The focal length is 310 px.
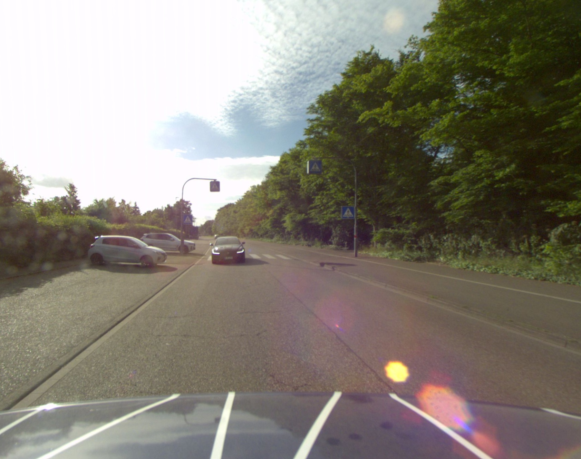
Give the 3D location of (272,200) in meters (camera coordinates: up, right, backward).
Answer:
(4.32, -3.15, -47.49)

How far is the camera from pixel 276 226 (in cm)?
5325

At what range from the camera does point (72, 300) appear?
7.23 meters

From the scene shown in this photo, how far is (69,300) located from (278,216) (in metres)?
47.1

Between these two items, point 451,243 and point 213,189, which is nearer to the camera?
point 451,243

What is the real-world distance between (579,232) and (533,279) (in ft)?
6.95

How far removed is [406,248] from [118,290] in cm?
1341

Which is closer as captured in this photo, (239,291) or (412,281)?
(239,291)

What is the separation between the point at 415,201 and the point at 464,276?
6773 millimetres

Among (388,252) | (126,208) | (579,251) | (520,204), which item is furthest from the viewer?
(126,208)

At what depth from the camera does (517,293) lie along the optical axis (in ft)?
30.6

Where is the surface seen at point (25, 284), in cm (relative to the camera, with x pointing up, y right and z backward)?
(-180, -863, -876)

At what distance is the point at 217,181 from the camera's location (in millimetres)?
24606

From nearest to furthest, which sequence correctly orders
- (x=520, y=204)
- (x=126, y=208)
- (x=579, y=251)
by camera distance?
(x=579, y=251), (x=520, y=204), (x=126, y=208)

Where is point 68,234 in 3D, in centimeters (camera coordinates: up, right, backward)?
(-24, -1200, -1494)

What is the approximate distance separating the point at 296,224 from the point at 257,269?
2452cm

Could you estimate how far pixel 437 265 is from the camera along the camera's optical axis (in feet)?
50.3

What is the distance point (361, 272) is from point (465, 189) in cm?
560

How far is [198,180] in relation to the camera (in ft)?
79.4

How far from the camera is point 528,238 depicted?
42.1 feet

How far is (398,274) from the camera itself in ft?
42.6

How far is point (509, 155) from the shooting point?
49.3 feet
